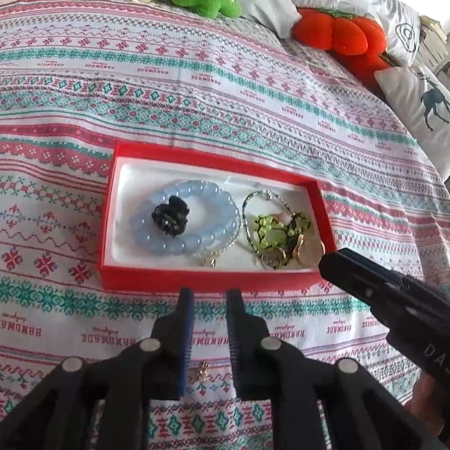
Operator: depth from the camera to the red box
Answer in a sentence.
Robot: The red box sits about 16.7 centimetres away.
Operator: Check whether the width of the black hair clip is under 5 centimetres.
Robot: yes
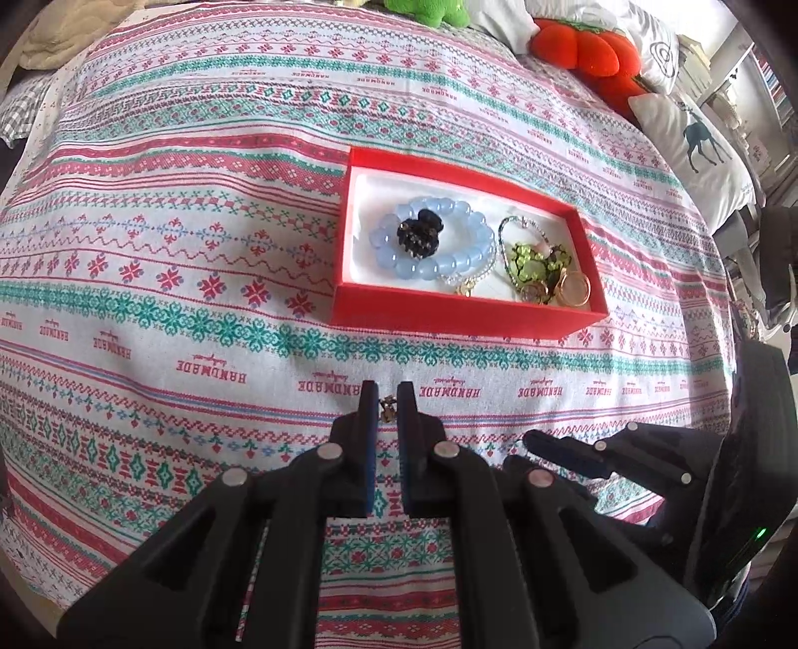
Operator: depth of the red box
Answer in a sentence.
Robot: The red box sits about 16.0 centimetres away.
